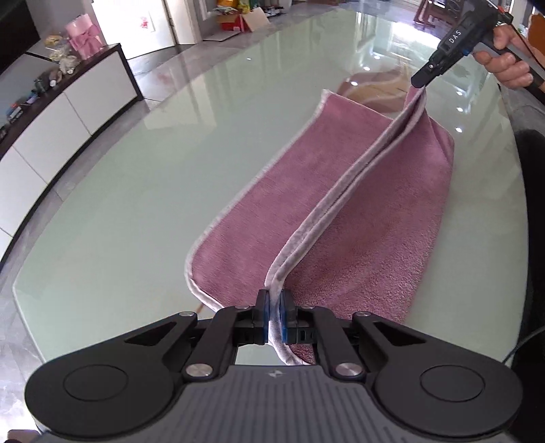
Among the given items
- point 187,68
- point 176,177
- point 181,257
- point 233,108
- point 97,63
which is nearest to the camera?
point 181,257

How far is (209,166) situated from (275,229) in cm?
13.0

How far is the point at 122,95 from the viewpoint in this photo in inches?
45.37

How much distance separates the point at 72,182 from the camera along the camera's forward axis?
1.040m

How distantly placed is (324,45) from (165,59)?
1.891m

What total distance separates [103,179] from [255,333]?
14.44 inches

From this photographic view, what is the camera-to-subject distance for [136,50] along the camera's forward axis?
1.775 m

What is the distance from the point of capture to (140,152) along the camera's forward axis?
1.124 ft

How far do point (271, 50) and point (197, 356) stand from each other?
0.629m

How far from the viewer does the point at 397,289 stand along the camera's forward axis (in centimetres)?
20.2

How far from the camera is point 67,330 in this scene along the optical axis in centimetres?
22.0

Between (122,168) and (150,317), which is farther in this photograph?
(122,168)

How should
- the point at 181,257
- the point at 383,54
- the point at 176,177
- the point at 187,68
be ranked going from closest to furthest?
the point at 181,257 → the point at 176,177 → the point at 383,54 → the point at 187,68

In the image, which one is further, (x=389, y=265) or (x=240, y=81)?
(x=240, y=81)

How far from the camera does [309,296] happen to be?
0.660 ft

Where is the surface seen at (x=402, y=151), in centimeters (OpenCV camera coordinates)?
(16.2, -10.4, 27.8)

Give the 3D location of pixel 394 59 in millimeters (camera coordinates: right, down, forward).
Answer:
(306, -440, 473)

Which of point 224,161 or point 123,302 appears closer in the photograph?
point 123,302

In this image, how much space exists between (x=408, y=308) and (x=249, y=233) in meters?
0.174

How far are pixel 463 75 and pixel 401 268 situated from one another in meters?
0.713

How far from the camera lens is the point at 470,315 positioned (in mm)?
202

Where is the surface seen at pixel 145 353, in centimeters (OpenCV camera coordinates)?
(-3.8, 3.6, 6.3)

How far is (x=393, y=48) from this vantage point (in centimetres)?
51.5
